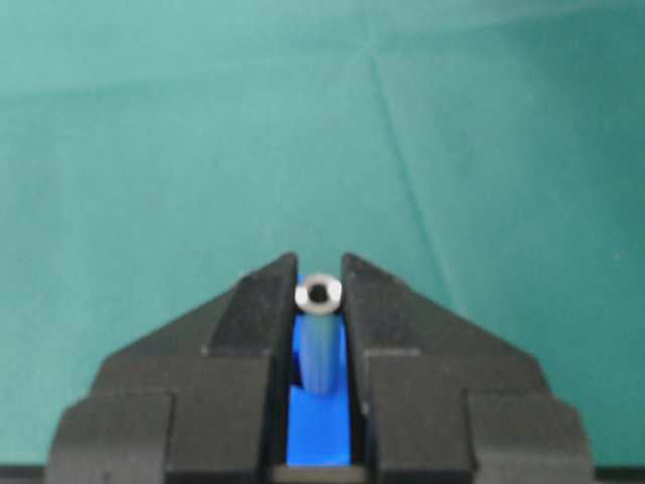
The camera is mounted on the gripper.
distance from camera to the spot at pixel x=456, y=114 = 31.3 cm
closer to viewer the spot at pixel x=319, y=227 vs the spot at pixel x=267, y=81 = the spot at pixel x=319, y=227
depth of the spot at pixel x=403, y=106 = 31.5 cm
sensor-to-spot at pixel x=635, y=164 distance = 29.8 cm
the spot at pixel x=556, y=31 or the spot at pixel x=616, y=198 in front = the spot at pixel x=616, y=198
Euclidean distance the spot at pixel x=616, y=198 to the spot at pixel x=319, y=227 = 13.1 cm
